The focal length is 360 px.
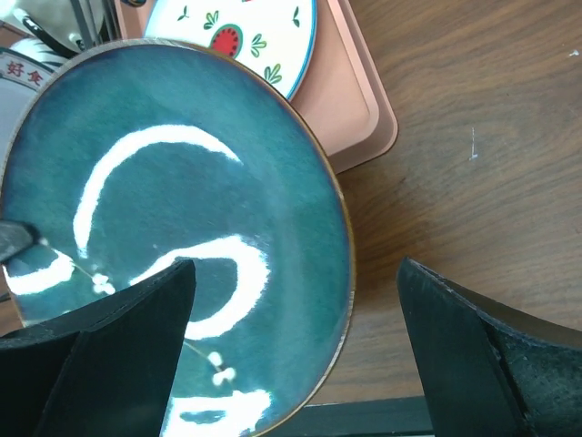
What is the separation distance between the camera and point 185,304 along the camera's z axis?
13.5 centimetres

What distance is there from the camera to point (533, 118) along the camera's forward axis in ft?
0.812

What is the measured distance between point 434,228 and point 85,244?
24.3 centimetres

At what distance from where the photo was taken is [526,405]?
66mm

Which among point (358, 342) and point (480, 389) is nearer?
point (480, 389)

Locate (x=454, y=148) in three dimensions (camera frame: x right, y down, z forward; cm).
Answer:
(11.9, -5.7, 27.1)

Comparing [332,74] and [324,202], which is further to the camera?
[332,74]

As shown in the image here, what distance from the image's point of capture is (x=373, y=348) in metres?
0.297

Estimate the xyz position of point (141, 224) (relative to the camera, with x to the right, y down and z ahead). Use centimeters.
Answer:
(-9.0, 0.0, 20.6)

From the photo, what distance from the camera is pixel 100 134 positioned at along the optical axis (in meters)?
0.195

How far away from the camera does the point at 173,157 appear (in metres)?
0.189

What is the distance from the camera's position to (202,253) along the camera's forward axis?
0.641 feet

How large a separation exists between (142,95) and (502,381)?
0.187 metres

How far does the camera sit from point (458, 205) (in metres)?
0.269

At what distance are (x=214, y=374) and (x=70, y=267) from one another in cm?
11.3

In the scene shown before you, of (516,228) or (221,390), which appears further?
(516,228)

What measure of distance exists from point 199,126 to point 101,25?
0.368 meters

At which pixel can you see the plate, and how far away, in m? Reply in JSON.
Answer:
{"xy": [173, 237], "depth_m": 0.200}
